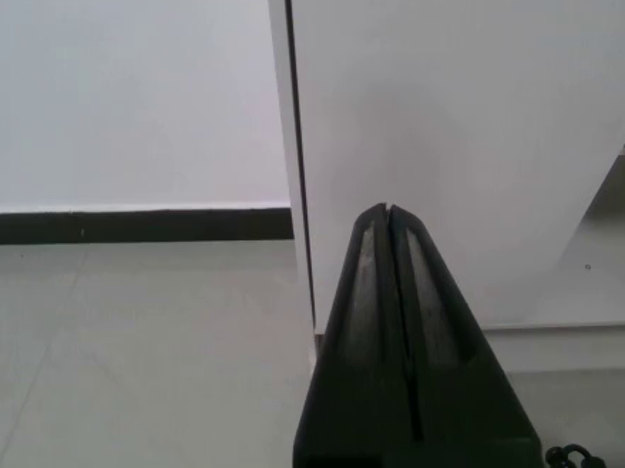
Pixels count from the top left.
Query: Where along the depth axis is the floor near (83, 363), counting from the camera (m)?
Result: 0.711 m
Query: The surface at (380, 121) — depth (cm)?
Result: 33.4 cm
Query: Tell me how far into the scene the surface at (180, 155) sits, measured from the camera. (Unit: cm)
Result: 71.7 cm
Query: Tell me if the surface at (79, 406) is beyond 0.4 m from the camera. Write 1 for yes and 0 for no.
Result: 1
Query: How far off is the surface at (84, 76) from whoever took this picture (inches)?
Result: 24.8 in
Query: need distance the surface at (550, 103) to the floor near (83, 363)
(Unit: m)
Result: 0.706 m
